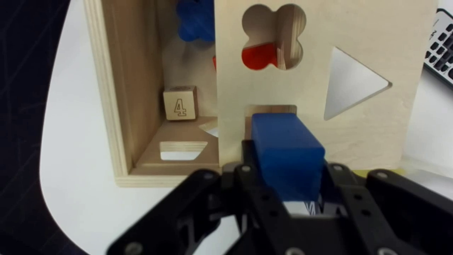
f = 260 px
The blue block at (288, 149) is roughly 1.3 inches across.
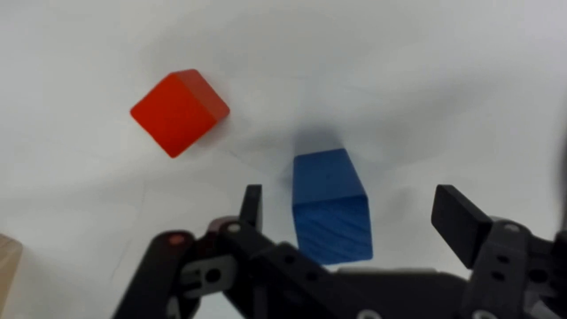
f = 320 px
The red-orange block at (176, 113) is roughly 1.5 inches across.
